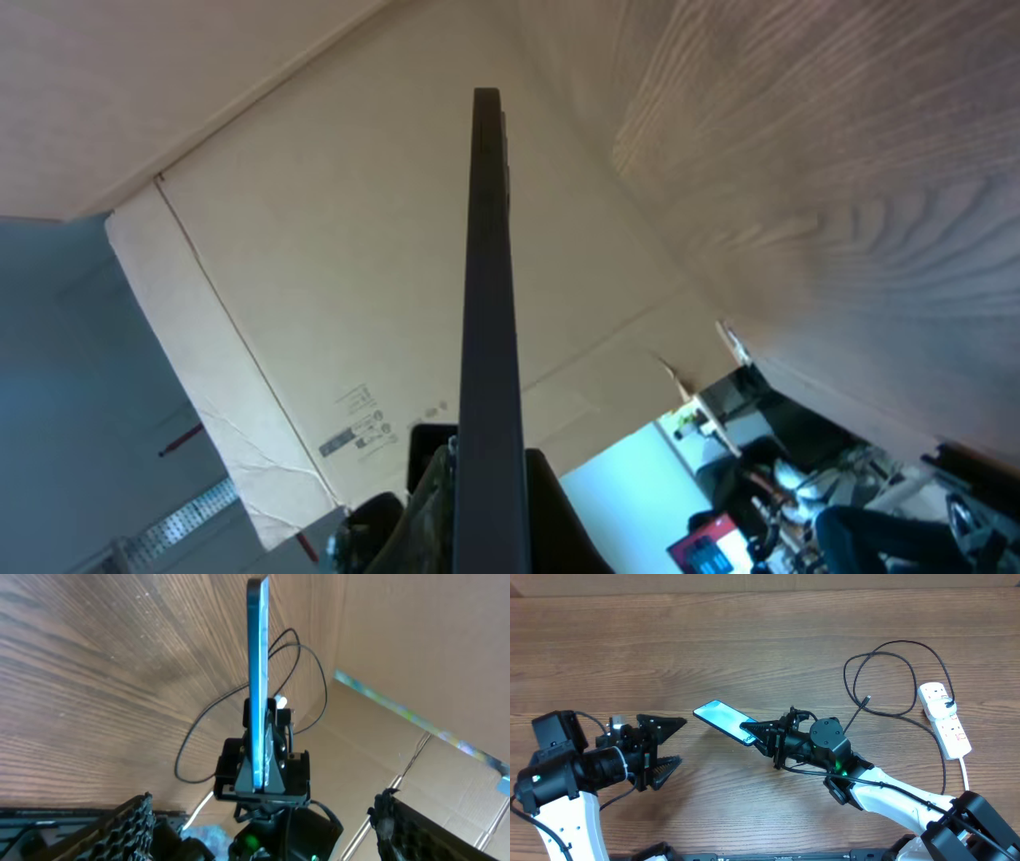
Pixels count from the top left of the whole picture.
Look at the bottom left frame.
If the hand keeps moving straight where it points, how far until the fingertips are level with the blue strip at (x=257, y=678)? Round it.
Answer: That'd be 3 inches.
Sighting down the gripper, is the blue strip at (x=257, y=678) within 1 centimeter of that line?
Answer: No.
